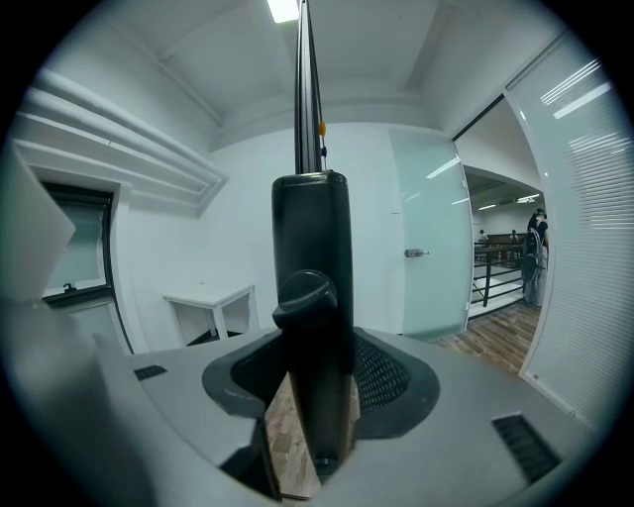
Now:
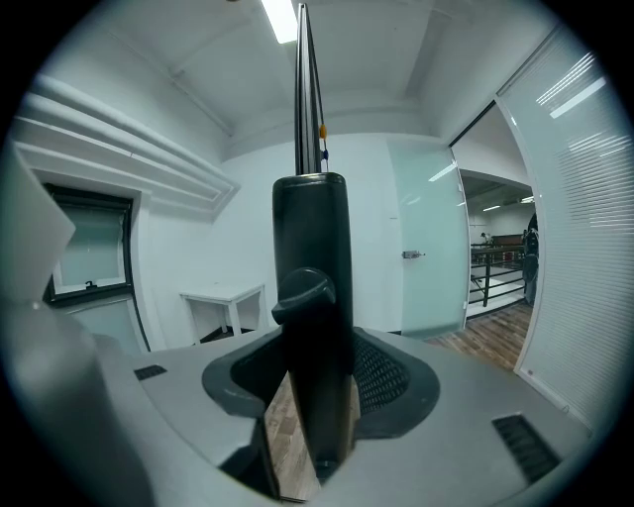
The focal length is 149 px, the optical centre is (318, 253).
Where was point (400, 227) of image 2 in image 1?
[402, 223]
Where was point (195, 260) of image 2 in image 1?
[180, 259]
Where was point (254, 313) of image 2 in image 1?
[243, 316]
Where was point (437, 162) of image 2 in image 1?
[439, 157]
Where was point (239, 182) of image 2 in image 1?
[227, 174]
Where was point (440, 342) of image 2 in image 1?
[441, 344]
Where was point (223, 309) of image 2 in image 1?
[209, 313]
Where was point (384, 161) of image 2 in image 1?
[386, 153]
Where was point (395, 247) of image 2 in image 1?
[397, 244]
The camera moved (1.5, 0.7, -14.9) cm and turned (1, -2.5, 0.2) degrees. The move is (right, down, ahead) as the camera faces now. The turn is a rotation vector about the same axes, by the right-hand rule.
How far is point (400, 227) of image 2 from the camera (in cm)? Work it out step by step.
Same point in image 1: (402, 223)
Lens distortion: too large to triangulate
Depth ≈ 149.0 cm
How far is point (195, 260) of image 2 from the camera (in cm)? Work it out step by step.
Same point in image 1: (180, 259)
Lens distortion: too large to triangulate
Depth ≈ 158.5 cm
